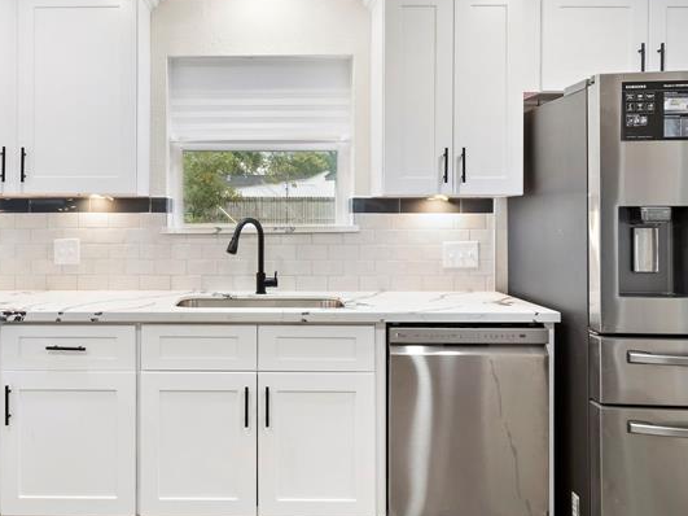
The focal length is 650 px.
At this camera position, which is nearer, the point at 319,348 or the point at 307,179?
the point at 319,348

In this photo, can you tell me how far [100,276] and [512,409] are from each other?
201cm

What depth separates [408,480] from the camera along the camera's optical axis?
9.17 feet

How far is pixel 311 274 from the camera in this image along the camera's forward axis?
3.39 m

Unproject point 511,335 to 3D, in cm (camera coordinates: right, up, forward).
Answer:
(66, -30, 282)

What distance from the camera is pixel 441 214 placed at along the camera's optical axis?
344 centimetres

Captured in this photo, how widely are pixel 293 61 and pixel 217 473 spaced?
80.5 inches

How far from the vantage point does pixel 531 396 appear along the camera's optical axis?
9.27ft

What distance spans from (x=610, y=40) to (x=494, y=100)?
604 mm

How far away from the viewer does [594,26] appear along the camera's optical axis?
10.2 ft

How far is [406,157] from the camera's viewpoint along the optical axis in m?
3.04

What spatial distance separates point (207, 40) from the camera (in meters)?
3.24

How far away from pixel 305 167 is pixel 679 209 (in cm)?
170

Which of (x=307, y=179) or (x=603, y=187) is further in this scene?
(x=307, y=179)

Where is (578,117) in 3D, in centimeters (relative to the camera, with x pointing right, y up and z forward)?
(90, 56, 267)

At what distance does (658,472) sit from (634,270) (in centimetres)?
73

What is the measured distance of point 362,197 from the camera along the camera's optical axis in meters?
3.39

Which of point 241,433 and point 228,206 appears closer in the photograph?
point 241,433

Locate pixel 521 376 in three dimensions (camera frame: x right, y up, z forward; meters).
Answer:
(0.69, -0.46, 2.81)

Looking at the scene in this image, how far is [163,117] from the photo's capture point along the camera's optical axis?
10.6 feet

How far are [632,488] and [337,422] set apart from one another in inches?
42.9
